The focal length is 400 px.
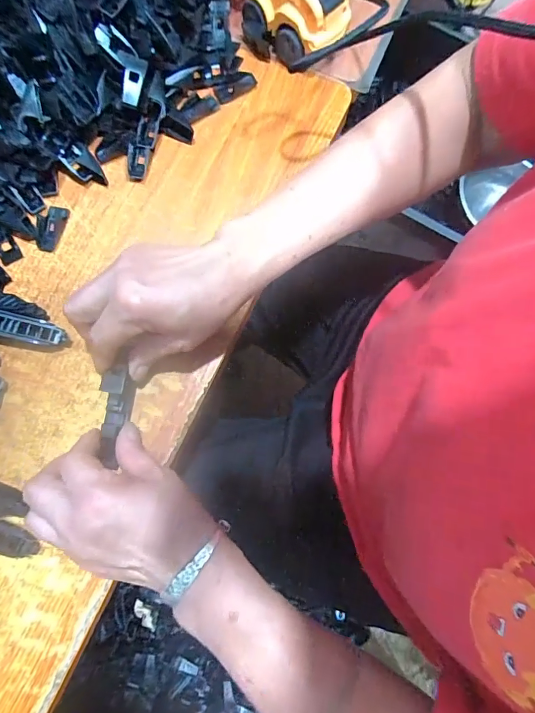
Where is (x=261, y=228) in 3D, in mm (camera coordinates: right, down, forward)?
(-4, -90, 281)

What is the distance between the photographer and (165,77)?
364mm

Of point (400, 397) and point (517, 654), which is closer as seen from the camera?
point (517, 654)

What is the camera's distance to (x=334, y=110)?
1.289ft

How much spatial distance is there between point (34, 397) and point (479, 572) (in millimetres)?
331

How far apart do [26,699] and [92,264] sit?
13.13 inches

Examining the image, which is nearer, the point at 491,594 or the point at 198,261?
the point at 491,594

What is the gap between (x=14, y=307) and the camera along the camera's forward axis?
32.5cm

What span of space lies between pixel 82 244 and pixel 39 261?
1.59 inches

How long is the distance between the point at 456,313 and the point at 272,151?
0.248 meters

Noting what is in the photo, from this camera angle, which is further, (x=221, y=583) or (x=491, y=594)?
(x=221, y=583)

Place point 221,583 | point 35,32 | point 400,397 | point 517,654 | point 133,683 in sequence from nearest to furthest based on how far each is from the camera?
point 517,654 < point 221,583 < point 400,397 < point 35,32 < point 133,683

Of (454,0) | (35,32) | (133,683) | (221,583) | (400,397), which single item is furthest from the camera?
(454,0)

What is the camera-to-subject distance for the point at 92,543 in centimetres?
24.1

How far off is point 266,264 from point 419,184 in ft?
0.426

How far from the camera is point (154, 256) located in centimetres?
27.2

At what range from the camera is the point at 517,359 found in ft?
0.643

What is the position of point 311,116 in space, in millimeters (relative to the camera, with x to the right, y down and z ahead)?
(44, -235, 392)

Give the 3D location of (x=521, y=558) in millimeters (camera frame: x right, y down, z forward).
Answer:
(106, 84, 166)

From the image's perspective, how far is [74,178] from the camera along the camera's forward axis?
0.370 m

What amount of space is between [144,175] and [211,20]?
0.171 meters

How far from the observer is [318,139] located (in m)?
0.385

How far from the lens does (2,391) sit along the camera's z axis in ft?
1.065
